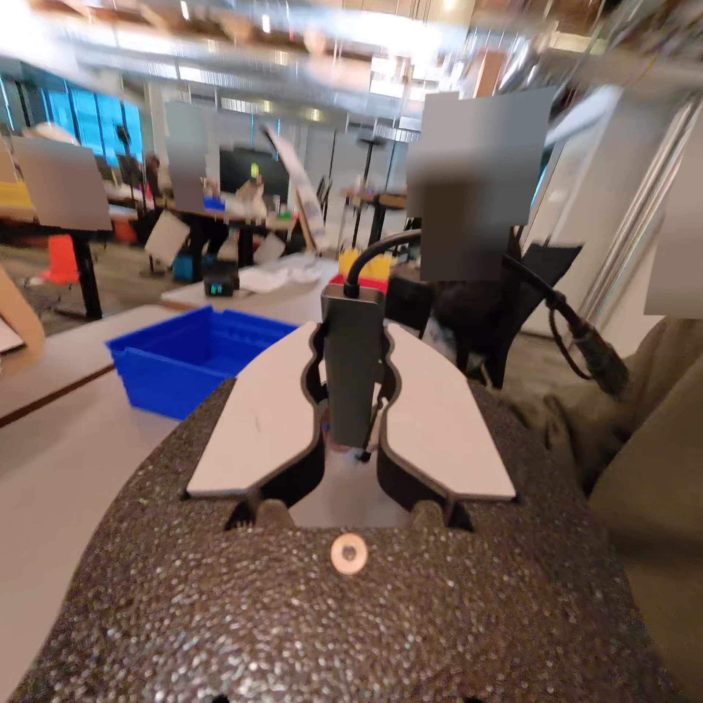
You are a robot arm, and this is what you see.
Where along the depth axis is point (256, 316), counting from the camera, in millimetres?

548 mm.

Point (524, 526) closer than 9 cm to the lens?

Yes.

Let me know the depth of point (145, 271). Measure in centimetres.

347.7 cm.

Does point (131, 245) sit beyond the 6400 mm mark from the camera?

No.

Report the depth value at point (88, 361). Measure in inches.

20.0 in.

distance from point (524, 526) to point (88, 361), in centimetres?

66.2 cm.

